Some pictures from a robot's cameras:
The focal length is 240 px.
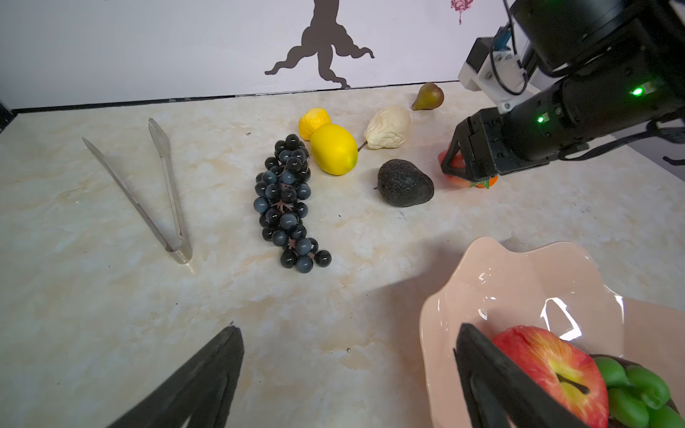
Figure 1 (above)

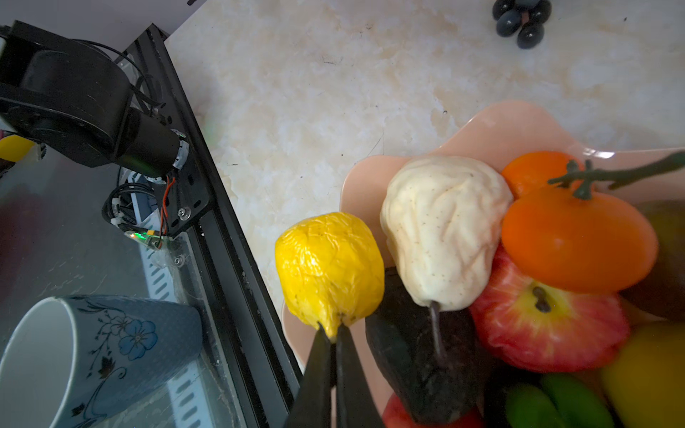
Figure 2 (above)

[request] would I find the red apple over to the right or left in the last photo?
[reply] right
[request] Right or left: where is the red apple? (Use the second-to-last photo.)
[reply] right
